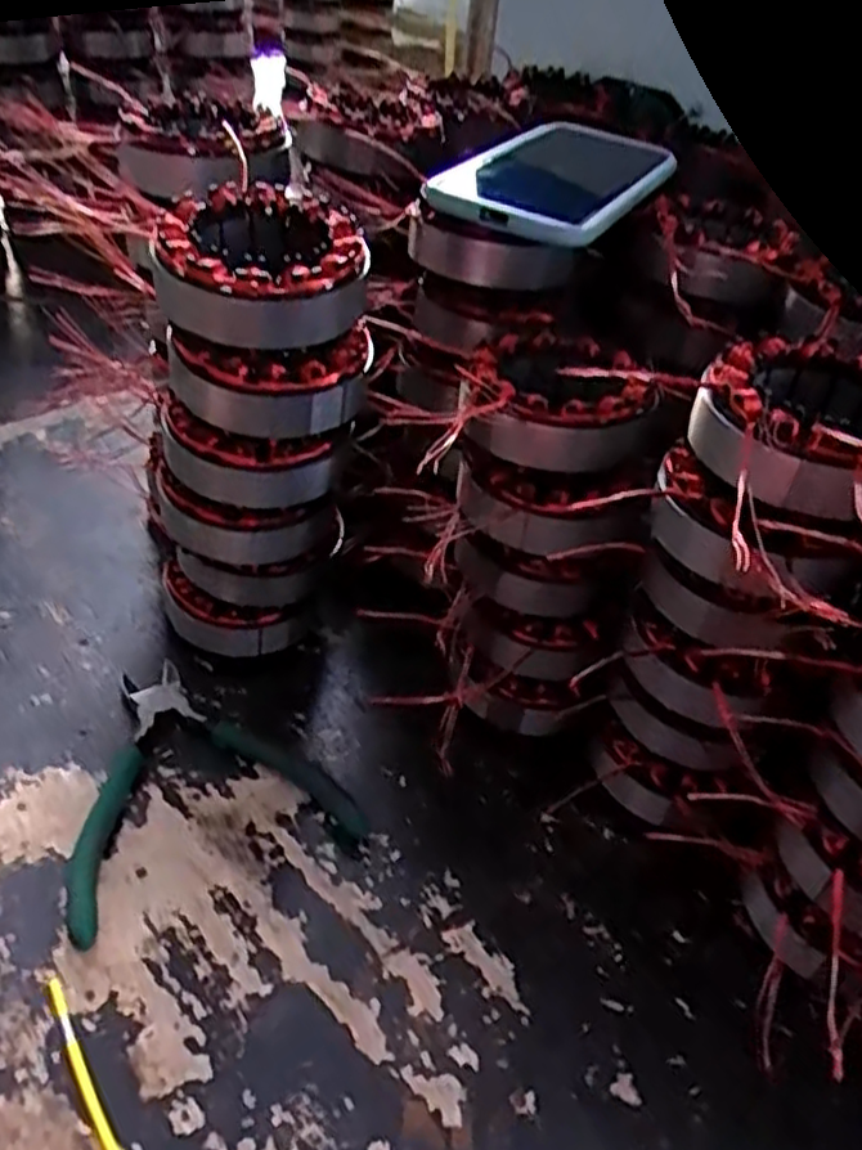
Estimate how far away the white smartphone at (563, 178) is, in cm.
43.8
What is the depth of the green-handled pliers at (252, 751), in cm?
41.5
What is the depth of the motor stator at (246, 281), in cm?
36.3
